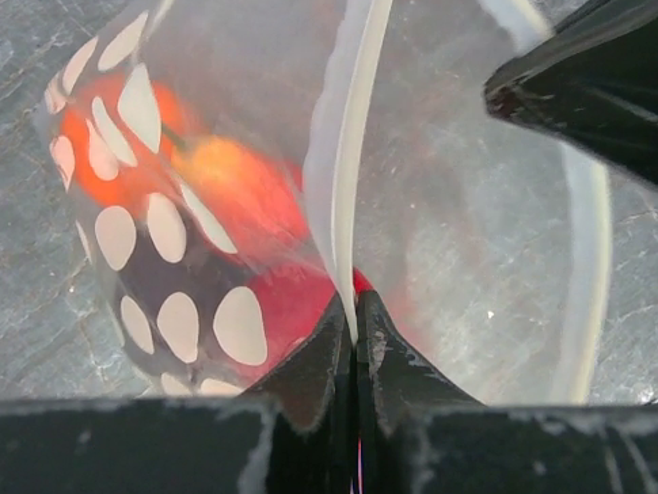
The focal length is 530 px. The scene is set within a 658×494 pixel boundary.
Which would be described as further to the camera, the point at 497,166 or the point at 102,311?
the point at 497,166

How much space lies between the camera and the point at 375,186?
1.143ft

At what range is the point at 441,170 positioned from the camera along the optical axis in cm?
35.4

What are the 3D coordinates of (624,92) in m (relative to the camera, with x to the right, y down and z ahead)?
(0.077, -0.040, 0.131)

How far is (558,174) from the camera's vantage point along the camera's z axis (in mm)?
367

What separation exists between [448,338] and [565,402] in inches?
4.25

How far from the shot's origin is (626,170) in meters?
0.14

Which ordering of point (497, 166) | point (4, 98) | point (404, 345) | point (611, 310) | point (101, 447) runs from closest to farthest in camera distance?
point (101, 447)
point (404, 345)
point (4, 98)
point (497, 166)
point (611, 310)

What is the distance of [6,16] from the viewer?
1.007 feet

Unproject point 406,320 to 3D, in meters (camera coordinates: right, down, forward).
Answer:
(0.053, 0.050, 0.361)

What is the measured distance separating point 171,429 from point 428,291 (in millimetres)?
337

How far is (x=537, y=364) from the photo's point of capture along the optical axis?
1.245ft

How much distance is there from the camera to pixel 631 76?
0.414 feet

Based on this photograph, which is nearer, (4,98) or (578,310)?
(4,98)

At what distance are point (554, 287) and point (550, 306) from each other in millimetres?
14

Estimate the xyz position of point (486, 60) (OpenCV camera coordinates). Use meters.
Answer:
(0.107, -0.127, 0.350)

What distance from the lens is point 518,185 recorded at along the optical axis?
0.36 metres

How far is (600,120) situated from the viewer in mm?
144

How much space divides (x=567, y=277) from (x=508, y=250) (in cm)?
5.3

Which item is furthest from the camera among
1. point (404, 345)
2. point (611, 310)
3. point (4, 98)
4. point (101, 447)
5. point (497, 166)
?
point (611, 310)

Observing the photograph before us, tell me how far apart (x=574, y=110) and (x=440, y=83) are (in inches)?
8.35

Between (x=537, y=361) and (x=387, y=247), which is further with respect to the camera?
(x=537, y=361)

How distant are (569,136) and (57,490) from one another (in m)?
0.16
